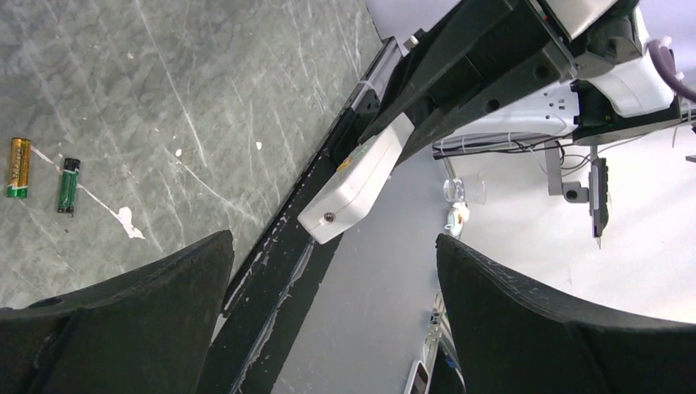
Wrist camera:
Is it false that the green battery near (70,164) sits right of the photo's centre? -> yes
Judging by the camera image, is 'the gripper is not to the right of the green battery near (70,164)' false or true? -> false
